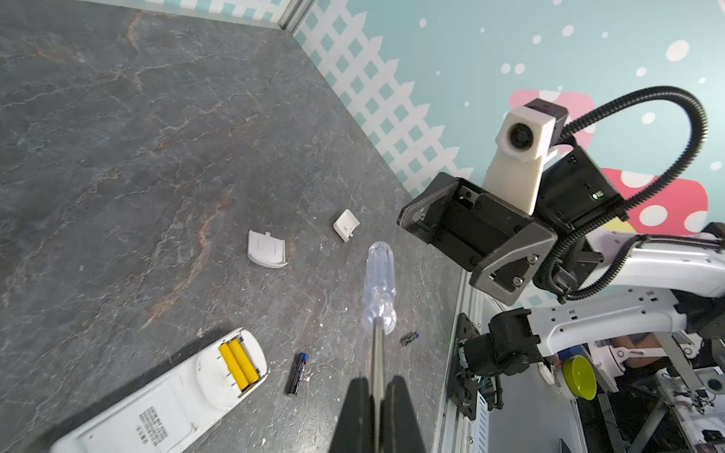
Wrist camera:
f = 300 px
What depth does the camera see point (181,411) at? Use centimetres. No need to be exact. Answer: 25 cm
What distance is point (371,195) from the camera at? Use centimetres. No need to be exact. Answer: 64 cm
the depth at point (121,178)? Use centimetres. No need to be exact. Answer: 31 cm
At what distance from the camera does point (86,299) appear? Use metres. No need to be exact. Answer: 0.25 m
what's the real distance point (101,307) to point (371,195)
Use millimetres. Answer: 466 mm
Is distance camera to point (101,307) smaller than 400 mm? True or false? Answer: true
